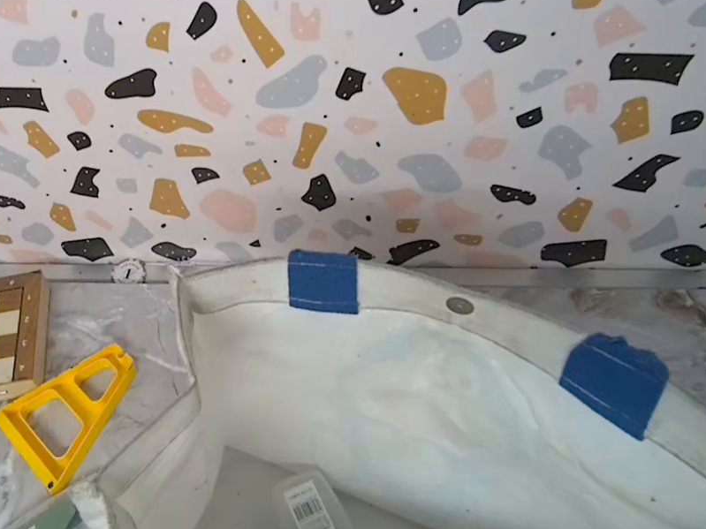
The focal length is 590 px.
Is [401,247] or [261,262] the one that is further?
[401,247]

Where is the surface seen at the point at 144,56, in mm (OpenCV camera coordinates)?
(-168, -158, 451)

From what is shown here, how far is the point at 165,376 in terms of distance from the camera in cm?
53.5

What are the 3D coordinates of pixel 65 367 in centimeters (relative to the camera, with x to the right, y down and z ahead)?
(-27.9, 9.5, 53.0)

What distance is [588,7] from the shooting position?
457 millimetres

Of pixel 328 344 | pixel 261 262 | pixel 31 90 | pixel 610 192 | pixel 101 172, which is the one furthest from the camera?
pixel 610 192

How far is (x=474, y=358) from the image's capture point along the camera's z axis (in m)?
0.354

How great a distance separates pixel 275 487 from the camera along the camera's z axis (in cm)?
46.7

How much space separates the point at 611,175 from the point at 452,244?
141 millimetres

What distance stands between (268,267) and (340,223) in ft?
0.909

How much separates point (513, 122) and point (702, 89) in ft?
0.415

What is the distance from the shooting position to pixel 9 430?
475 mm

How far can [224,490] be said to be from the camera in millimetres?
476

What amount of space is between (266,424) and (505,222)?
0.978ft

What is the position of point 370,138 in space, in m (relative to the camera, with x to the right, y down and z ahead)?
(0.010, -0.102, 0.528)

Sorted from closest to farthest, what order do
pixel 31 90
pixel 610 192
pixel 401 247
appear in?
pixel 31 90, pixel 610 192, pixel 401 247

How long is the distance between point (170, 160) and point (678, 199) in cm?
44.8

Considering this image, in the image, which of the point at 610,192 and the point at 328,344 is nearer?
the point at 328,344

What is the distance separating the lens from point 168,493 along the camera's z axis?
32.0 centimetres

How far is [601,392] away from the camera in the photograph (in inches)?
12.58

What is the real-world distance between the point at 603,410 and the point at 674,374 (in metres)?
0.297

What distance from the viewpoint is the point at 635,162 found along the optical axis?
1.855 ft

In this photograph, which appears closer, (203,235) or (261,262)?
(261,262)
